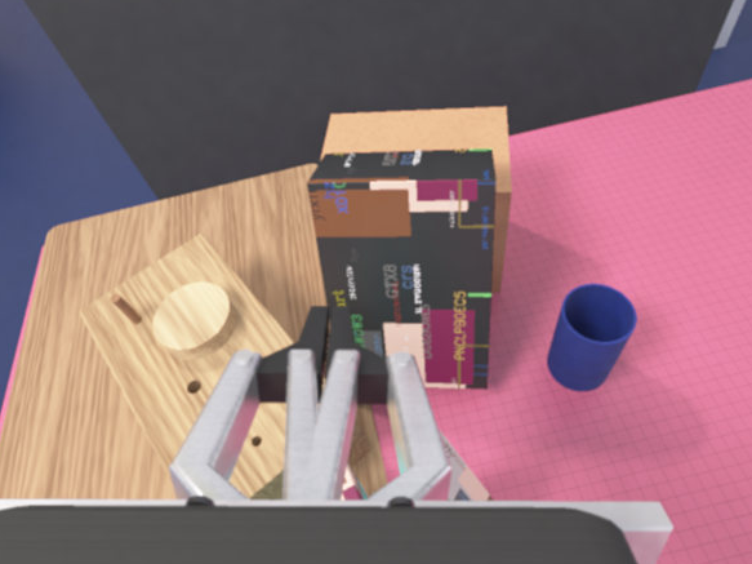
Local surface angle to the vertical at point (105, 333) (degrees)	90
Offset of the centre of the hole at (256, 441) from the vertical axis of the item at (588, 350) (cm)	21.4
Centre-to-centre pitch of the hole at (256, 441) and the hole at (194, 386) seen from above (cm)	5.6
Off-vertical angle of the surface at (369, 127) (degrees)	90
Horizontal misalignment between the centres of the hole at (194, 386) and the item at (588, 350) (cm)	24.9
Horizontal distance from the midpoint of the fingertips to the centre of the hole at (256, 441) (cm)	7.2
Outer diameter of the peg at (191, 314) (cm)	4.9
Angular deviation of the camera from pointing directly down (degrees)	35
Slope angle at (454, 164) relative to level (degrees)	22
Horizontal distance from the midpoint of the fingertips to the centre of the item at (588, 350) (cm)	15.3
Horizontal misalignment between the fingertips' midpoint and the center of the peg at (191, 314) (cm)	14.8
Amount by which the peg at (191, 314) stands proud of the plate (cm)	1.4
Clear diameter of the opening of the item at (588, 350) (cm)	4.0
